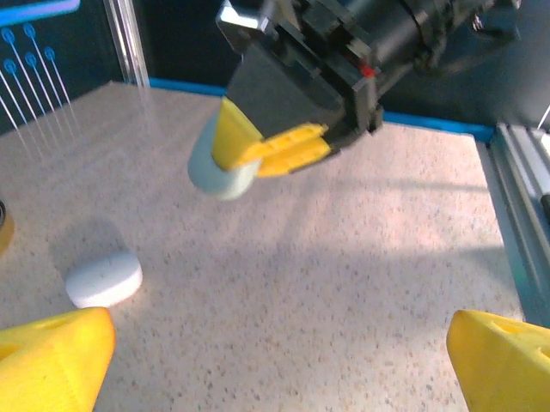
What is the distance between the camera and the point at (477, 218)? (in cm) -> 38.0 cm
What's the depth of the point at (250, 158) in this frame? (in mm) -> 193 mm
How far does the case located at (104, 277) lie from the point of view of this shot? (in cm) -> 27.5 cm
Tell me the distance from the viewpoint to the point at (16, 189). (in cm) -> 40.9 cm
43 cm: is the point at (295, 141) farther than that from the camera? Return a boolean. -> false
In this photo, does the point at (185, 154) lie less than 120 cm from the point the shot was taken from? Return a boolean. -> true
